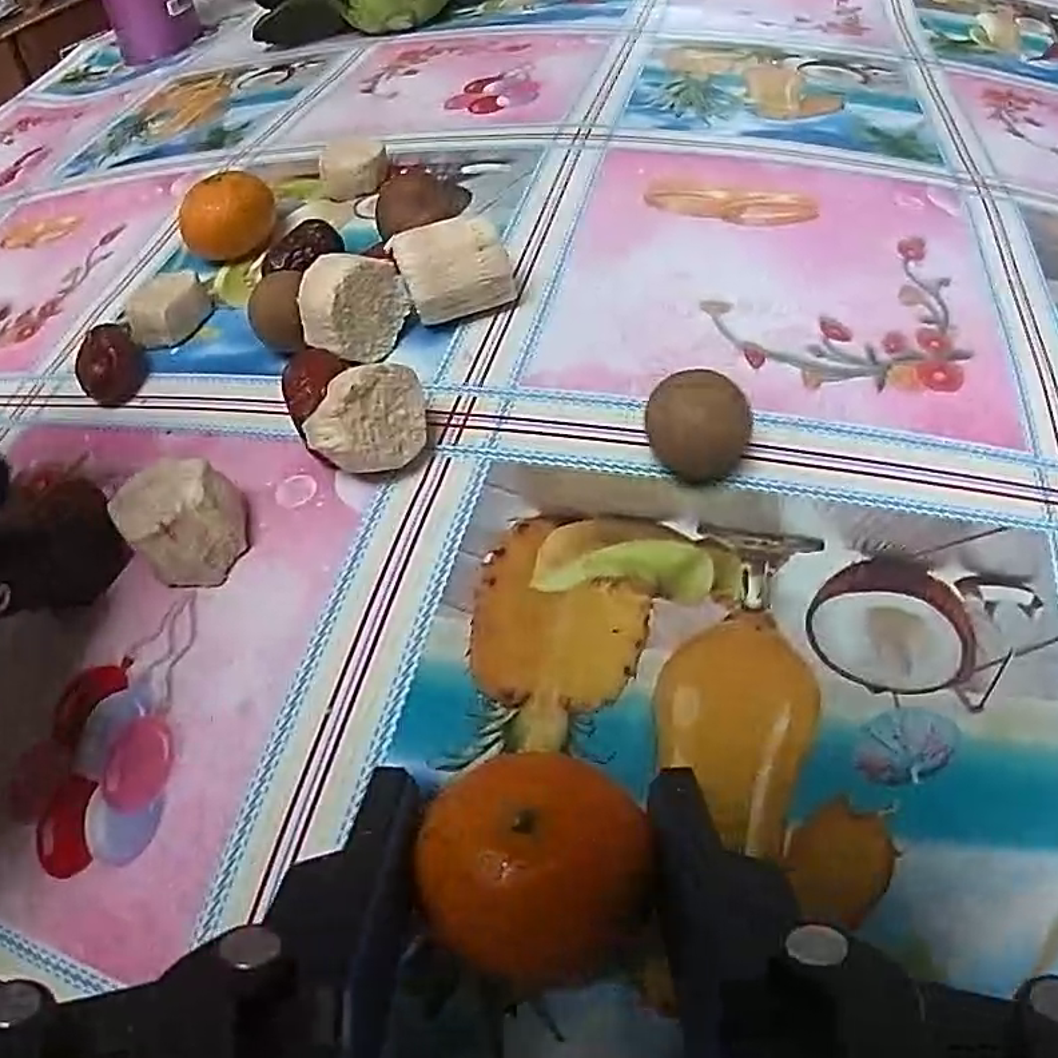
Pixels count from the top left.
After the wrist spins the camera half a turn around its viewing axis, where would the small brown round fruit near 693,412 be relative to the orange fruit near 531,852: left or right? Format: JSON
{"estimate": "left"}
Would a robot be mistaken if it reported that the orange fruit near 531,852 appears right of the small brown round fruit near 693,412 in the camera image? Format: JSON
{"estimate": "yes"}
